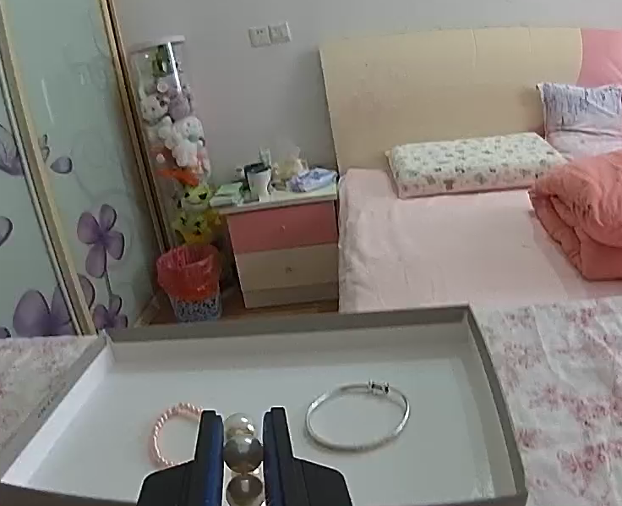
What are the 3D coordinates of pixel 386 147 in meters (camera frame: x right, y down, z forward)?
(0.326, -0.447, 2.180)

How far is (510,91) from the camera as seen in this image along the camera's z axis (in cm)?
207.7

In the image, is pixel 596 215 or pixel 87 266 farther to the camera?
pixel 87 266

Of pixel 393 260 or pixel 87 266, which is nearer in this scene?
pixel 393 260

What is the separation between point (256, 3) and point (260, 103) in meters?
0.458

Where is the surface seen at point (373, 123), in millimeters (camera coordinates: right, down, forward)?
(271, -549, 2175)

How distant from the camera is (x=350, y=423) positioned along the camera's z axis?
0.345 metres

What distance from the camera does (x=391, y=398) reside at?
0.363m

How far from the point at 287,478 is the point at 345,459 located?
23.8 cm

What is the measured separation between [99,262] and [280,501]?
1.941m

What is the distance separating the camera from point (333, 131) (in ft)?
7.143

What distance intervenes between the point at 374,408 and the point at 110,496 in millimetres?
192

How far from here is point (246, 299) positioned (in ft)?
7.198

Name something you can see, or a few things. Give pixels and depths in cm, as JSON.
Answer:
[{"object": "tray", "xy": [503, 423], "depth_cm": 28.6}]

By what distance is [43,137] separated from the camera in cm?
156.5

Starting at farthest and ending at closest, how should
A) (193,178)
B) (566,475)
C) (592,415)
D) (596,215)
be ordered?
1. (193,178)
2. (596,215)
3. (592,415)
4. (566,475)

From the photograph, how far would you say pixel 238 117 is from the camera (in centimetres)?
228.3

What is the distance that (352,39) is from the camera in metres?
2.088
